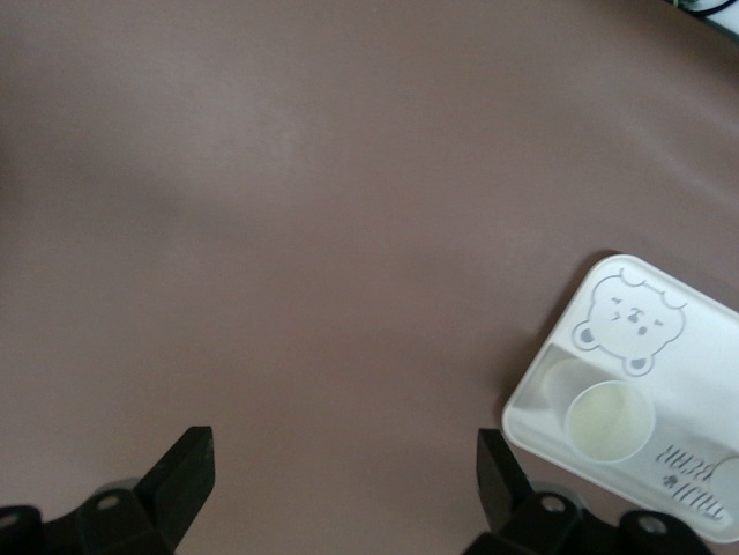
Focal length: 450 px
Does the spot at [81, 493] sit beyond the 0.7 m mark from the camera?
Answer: no
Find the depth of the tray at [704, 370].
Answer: The camera is 45.6 cm from the tray at [704, 370].
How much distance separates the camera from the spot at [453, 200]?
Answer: It's roughly 42.8 cm from the lens.
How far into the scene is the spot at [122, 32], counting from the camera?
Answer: Estimated at 40.3 cm.
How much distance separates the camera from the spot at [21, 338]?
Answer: Maybe 45.8 cm.
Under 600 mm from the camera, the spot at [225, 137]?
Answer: yes
